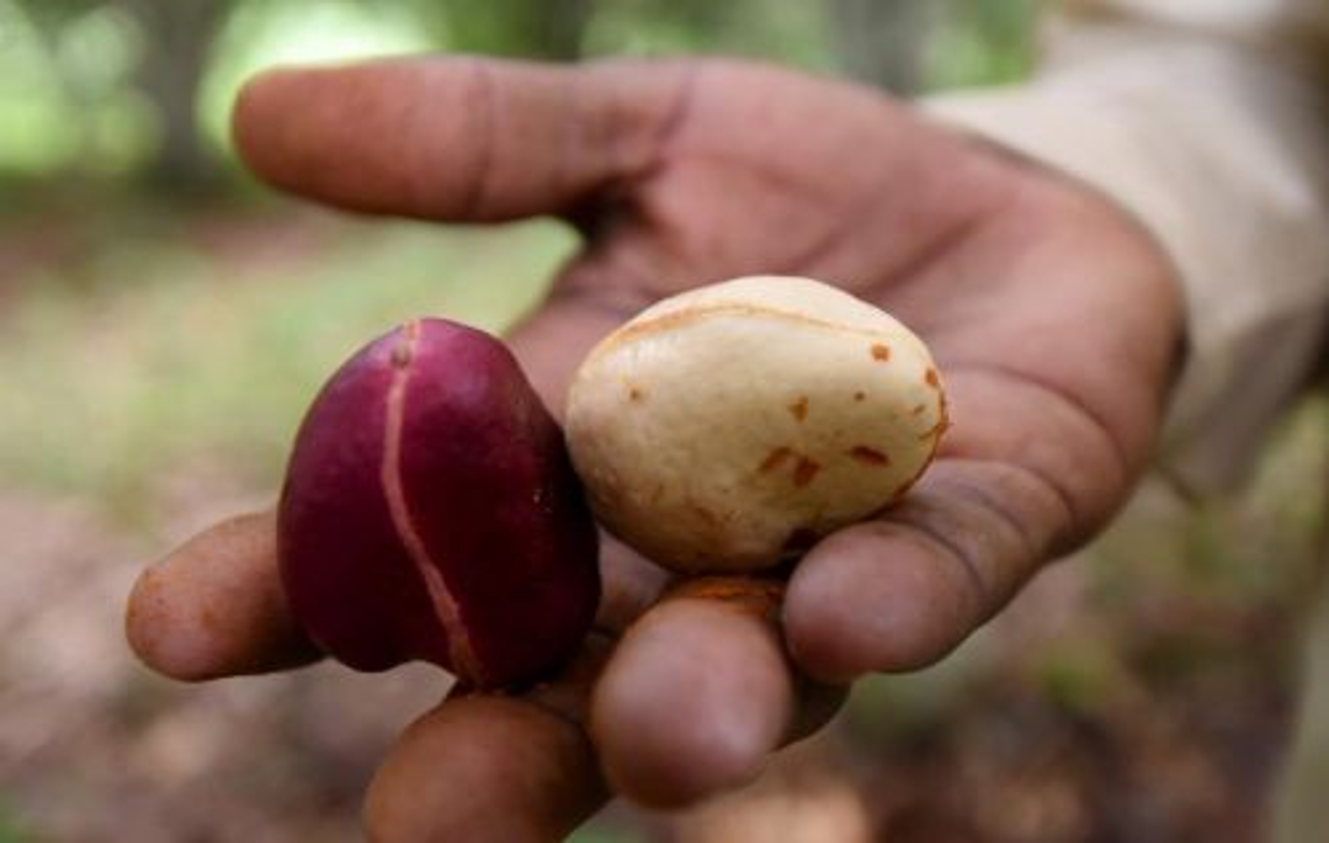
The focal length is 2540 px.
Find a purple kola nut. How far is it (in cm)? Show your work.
Position in the image: (437, 514)
Edge pixels: (378, 339), (495, 687)
Apparent span = sqrt((495 - 378)^2 + (687 - 339)^2) = 367 px
Actual span: about 3.8 cm
Distance = focal length * actual span / apparent span = 2540 * 3.8 / 367 = 26.3 cm
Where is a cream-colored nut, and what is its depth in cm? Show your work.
Position in the image: (750, 421)
Edge pixels: (572, 458), (939, 381)
Apparent span = sqrt((939 - 572)^2 + (458 - 381)^2) = 375 px
Actual span: about 3.9 cm
Distance = focal length * actual span / apparent span = 2540 * 3.9 / 375 = 26.4 cm
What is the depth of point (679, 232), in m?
0.348
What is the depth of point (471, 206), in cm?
33.7
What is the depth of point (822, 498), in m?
0.268
